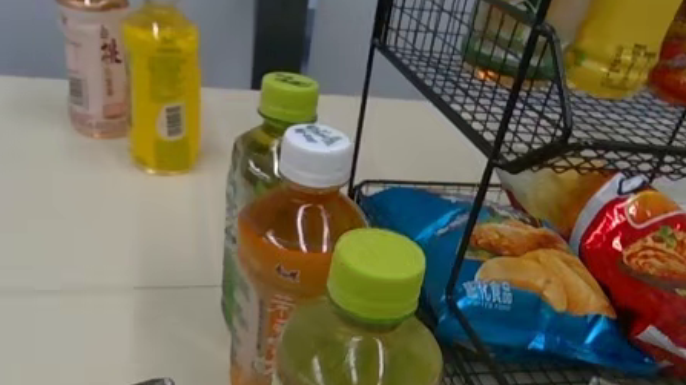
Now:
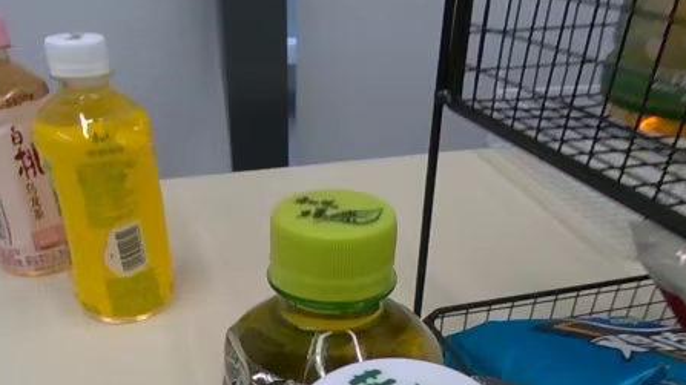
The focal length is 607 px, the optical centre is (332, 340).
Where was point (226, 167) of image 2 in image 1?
[246, 86]
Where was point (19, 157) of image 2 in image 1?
[103, 47]
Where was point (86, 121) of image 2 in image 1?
[157, 29]
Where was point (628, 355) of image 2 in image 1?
[453, 202]
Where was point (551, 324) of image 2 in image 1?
[425, 189]
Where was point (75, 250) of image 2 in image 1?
[136, 116]
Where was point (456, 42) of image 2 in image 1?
[383, 11]
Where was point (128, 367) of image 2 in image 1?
[162, 199]
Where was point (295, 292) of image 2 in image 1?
[267, 113]
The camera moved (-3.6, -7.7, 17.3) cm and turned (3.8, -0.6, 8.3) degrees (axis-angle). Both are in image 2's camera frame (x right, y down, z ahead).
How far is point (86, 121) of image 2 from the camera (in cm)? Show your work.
In image 1: (157, 29)
Lens distortion: small
Corrected for the turn = (157, 29) rotated by (-3.8, 0.6, -8.3) degrees = (130, 106)
Shift in x = 130 − 86 = 44 px
Pixels from centre = 130 − 332 = -202 px
Depth = (focal length × move right − pixels from centre × move ahead) / shift = (607 × (-3.6) − (-202) × 17.3) / 44 = (-2185.2 − (-3494.6)) / 44 = 1309.4 / 44 = 29.8 cm
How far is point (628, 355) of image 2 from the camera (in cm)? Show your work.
In image 1: (453, 202)
Lens distortion: small
Corrected for the turn = (453, 202) rotated by (-3.8, 0.6, -8.3) degrees = (440, 227)
Shift in x = 440 − 628 = -188 px
Pixels from centre = 440 − 332 = 108 px
Depth = (focal length × move right − pixels from centre × move ahead) / shift = (607 × (-3.6) − 108 × 17.3) / (-188) = (-2185.2 − 1868.4) / (-188) = -4053.6 / (-188) = 21.6 cm
